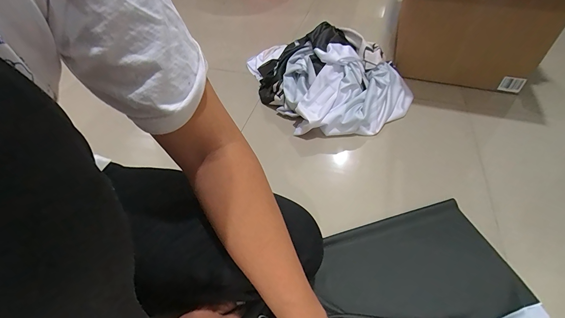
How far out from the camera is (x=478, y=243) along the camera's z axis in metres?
0.569

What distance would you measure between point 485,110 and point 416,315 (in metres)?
0.844

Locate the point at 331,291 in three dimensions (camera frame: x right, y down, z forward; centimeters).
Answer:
(8.2, 22.4, 50.5)

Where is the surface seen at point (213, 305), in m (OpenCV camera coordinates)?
(-0.102, 0.219, 0.447)

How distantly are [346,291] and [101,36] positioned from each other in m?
0.486

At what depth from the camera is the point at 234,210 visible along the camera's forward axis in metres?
0.344

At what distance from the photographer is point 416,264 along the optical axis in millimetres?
540

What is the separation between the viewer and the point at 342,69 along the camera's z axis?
763mm

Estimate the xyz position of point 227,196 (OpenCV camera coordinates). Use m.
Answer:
(-0.063, 0.043, 0.343)

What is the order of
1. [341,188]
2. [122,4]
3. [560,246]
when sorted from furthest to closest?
[560,246], [341,188], [122,4]

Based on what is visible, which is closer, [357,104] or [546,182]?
[357,104]

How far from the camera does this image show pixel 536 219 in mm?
1213

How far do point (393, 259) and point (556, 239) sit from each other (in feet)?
3.739

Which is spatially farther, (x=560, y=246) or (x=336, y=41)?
(x=560, y=246)

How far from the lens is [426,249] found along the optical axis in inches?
21.96

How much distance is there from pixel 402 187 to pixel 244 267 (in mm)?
464

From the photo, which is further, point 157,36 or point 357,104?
point 357,104

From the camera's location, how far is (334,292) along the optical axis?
0.504 meters

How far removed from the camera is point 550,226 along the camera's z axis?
47.25 inches

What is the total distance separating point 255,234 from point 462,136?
0.792 metres

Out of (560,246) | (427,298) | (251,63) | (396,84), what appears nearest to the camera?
(427,298)

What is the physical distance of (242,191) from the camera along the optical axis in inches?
13.41

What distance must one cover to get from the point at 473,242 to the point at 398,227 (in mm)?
138
